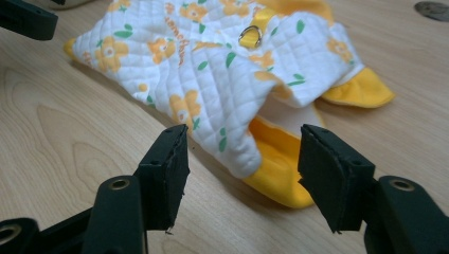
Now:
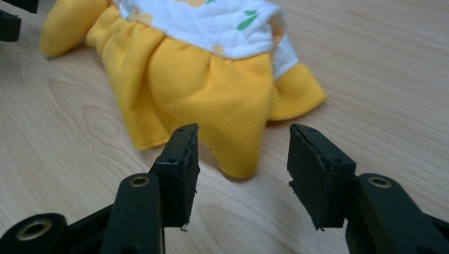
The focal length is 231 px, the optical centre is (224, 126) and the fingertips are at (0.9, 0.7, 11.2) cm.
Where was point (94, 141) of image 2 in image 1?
[83, 187]
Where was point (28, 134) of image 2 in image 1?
[5, 171]
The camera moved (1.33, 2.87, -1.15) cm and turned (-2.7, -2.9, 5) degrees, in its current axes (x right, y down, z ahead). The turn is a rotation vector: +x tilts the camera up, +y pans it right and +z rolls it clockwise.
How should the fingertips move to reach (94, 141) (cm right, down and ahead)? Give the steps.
In image 1: (83, 187)
Lens distortion: small
With the camera's turn undone = (83, 187) rotated by (2.7, 2.9, -5) degrees = (105, 185)
Disparity in y = 185 − 141 = 44 px
Pixels from centre = 185 − 126 = 59 px
Depth = (focal length × move down − pixels from centre × move ahead) ÷ disparity = (231 × 2.87 − 59 × (-1.15)) ÷ 44 = (662.97 − (-67.85)) ÷ 44 = 730.82 ÷ 44 = 16.6 cm
Right of the camera = (x − centre x) × depth ÷ focal length = (94 − 224) × 16.6 ÷ 231 = -9.3 cm
Down from the camera = (y − centre y) × depth ÷ focal length = (141 − 126) × 16.6 ÷ 231 = 1.1 cm
From the fingertips = (right, down, depth) − fingertips = (-9.3, 1.1, 16.6) − (0.9, 0.7, 11.2) = (-10.2, 0.4, 5.4) cm
If I closed now, would that point be between the fingertips? no
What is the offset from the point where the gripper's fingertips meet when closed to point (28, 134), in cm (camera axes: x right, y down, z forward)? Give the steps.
In image 1: (5, 171)
Lens distortion: small
With the camera's turn undone = (5, 171) rotated by (2.7, 2.9, -5) degrees = (32, 175)
Disparity in y = 175 − 134 = 41 px
Pixels from centre = 175 − 126 = 49 px
Depth = (focal length × move down − pixels from centre × move ahead) ÷ disparity = (231 × 2.87 − 49 × (-1.15)) ÷ 41 = (662.97 − (-56.35)) ÷ 41 = 719.32 ÷ 41 = 17.5 cm
Right of the camera ≈ -15.0 cm
Down from the camera ≈ 0.6 cm
From the fingertips = (right, down, depth) − fingertips = (-15.0, 0.6, 17.5) − (0.9, 0.7, 11.2) = (-15.9, -0.1, 6.3) cm
If I closed now, would that point be between the fingertips? no
